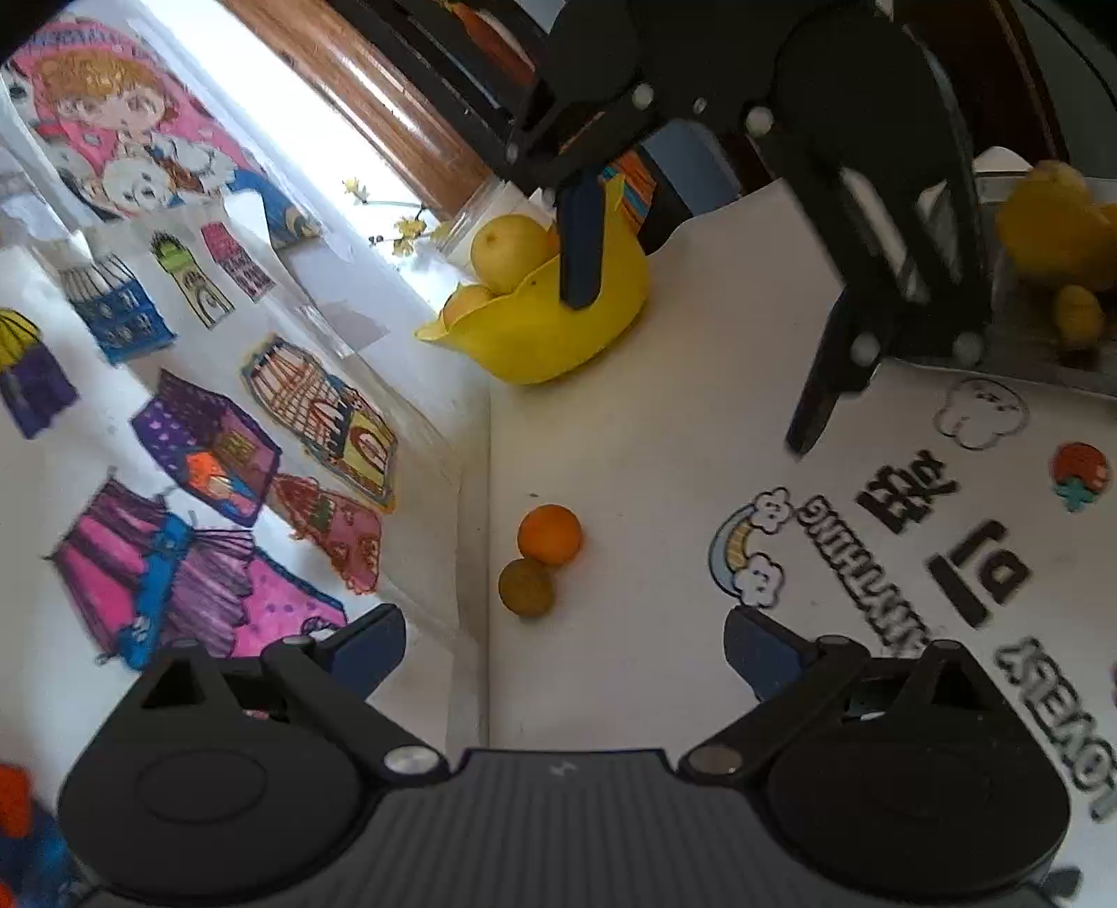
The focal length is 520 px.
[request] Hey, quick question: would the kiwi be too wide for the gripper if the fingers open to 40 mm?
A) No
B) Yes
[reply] A)
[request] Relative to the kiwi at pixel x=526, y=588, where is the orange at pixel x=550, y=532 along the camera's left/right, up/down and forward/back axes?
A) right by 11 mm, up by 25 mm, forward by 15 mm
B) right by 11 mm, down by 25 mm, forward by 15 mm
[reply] A)
